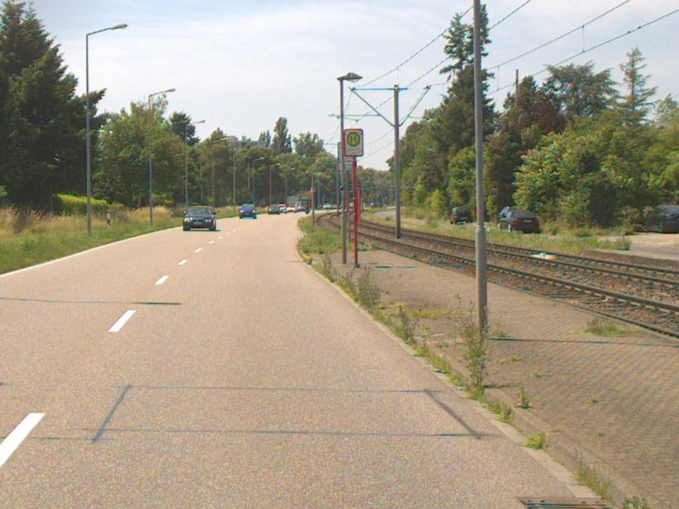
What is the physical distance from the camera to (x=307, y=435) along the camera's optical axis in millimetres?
8732

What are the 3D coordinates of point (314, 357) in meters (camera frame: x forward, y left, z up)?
(13.17, 0.27, -1.02)

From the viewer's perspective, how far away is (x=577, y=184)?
236 ft

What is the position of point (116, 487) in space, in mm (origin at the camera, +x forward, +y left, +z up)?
(7097, 1257, -1251)

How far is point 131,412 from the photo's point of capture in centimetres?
950

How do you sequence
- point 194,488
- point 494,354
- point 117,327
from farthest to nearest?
point 117,327 > point 494,354 > point 194,488

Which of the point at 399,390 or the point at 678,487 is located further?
the point at 399,390

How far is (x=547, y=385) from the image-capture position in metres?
10.7

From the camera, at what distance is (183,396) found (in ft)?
34.2

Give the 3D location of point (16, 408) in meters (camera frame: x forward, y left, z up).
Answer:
(9.50, 2.45, -1.12)

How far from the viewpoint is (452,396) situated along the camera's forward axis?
1070 cm

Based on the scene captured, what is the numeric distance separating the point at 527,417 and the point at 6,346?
6.56m

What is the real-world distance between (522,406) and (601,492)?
8.05ft

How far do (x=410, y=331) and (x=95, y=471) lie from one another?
7977 millimetres

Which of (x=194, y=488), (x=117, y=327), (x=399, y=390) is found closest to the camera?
(x=194, y=488)

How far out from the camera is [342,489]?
7.26 m

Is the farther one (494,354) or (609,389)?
(494,354)

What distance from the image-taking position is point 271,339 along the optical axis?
14.9 metres

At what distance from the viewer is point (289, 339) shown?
1490cm

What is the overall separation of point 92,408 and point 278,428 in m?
1.58

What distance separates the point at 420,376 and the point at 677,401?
113 inches

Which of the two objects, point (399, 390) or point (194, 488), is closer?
point (194, 488)

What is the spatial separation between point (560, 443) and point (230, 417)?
244cm
